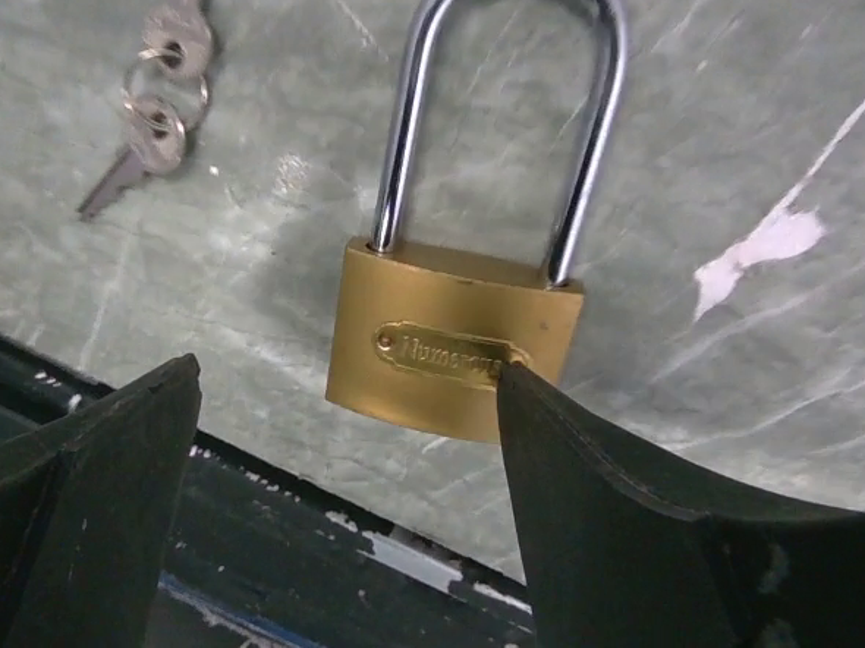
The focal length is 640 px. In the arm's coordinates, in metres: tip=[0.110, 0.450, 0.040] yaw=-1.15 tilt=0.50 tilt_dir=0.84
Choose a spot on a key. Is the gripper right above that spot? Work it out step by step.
Key: at (153, 153)
Going straight down, the gripper lands at: (355, 351)
Error right in the image ≈ -0.053 m
Error up in the image ≈ 0.047 m
Image right, in the arm's axes = (cos(yaw), sin(yaw)) = (cos(-1.15), sin(-1.15)) = (0.408, -0.913)
Image up, in the arm's axes = (-sin(yaw), cos(yaw)) = (0.913, 0.408)
Move = error right × image right + error up × image up = -0.053 × (0.408, -0.913) + 0.047 × (0.913, 0.408) = (0.021, 0.068) m
New position = tip + move = (0.110, 0.450) + (0.021, 0.068) = (0.131, 0.518) m
Distance to move = √(0.021² + 0.068²) = 0.071 m
Lined up (within 0.02 m)? 0.071 ≥ 0.02, so no
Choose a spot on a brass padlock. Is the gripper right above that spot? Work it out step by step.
Brass padlock: at (446, 311)
Going straight down, the gripper lands at: (355, 351)
Error right in the image ≈ 0.022 m
Error up in the image ≈ 0.013 m
Image right, in the arm's axes = (cos(yaw), sin(yaw)) = (cos(-1.15), sin(-1.15)) = (0.408, -0.913)
Image up, in the arm's axes = (-sin(yaw), cos(yaw)) = (0.913, 0.408)
Move = error right × image right + error up × image up = 0.022 × (0.408, -0.913) + 0.013 × (0.913, 0.408) = (0.021, -0.015) m
New position = tip + move = (0.110, 0.450) + (0.021, -0.015) = (0.131, 0.435) m
Distance to move = √(0.021² + (-0.015)²) = 0.026 m
Lined up (within 0.02 m)? 0.026 ≥ 0.02, so no
